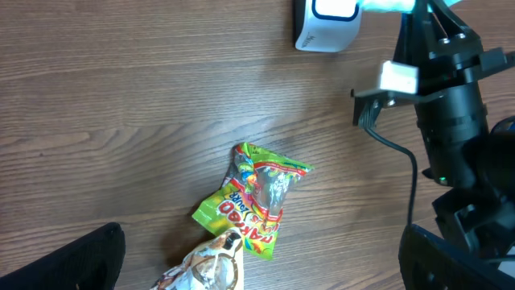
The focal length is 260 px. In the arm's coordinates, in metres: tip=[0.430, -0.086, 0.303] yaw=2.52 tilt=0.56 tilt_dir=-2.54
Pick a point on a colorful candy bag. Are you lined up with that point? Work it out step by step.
Colorful candy bag: at (244, 205)
Going straight down, the gripper lands at: (214, 180)
Error right in the image ≈ 0.040 m
Error up in the image ≈ -0.033 m
Image right, in the arm's axes = (cos(yaw), sin(yaw)) = (cos(2.52), sin(2.52)) = (-0.813, 0.582)
Image up, in the arm's axes = (-sin(yaw), cos(yaw)) = (-0.582, -0.813)
Move = error right × image right + error up × image up = 0.040 × (-0.813, 0.582) + (-0.033) × (-0.582, -0.813) = (-0.013, 0.050) m
New position = tip + move = (0.430, -0.086) + (-0.013, 0.050) = (0.417, -0.036) m
Length of the move = √((-0.013)² + 0.050²) = 0.052 m
Lined up (within 0.02 m)? 0.052 ≥ 0.02, so no
